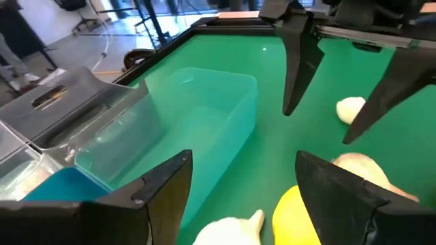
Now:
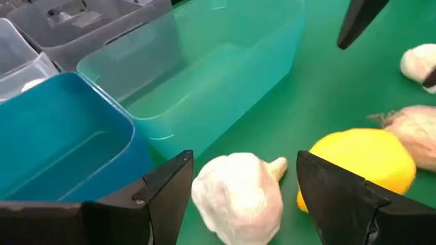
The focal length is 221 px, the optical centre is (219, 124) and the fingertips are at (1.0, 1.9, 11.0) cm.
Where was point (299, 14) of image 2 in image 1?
[252, 89]
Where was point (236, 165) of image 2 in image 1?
[221, 229]
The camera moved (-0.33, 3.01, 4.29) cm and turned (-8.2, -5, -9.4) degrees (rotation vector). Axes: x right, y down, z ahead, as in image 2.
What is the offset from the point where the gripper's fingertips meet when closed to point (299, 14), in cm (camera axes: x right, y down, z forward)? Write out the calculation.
Same point in image 1: (252, 89)
Lens distortion: small
Without the rotation = (252, 89) rotated by (8.2, 5, 9.4) degrees = (282, 63)
Disparity in y = 63 - 14 = 49 px
Pixels from centre = 63 - 124 = -61 px
Depth = (focal length * move down - pixels from centre * move ahead) / disparity = (221 * 3.01 - (-61) * 4.29) / 49 = (665.21 - (-261.69)) / 49 = 926.9 / 49 = 18.9 cm
Right of the camera = (x - centre x) * depth / focal length = (299 - 219) * 18.9 / 221 = 6.8 cm
Down from the camera = (y - centre y) * depth / focal length = (14 - 124) * 18.9 / 221 = -9.4 cm
Offset = (right, down, depth) - fingertips = (6.8, -9.4, 18.9) - (1.0, 1.9, 11.0) = (5.8, -11.3, 7.9) cm
If I closed now, would that point be between the fingertips? no
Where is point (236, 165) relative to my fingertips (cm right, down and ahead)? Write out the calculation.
Same point in image 1: (221, 229)
Lens distortion: small
Without the rotation = (221, 229) rotated by (8.2, 5, 9.4) degrees = (226, 193)
Disparity in y = 193 - 165 = 28 px
Pixels from centre = 193 - 124 = 69 px
Depth = (focal length * move down - pixels from centre * move ahead) / disparity = (221 * 3.01 - 69 * 4.29) / 28 = (665.21 - 296.01) / 28 = 369.2 / 28 = 13.2 cm
Right of the camera = (x - centre x) * depth / focal length = (236 - 219) * 13.2 / 221 = 1.0 cm
Down from the camera = (y - centre y) * depth / focal length = (165 - 124) * 13.2 / 221 = 2.4 cm
Offset = (right, down, depth) - fingertips = (1.0, 2.4, 13.2) - (1.0, 1.9, 11.0) = (0.0, 0.5, 2.2) cm
If I closed now, would that point be between the fingertips? no
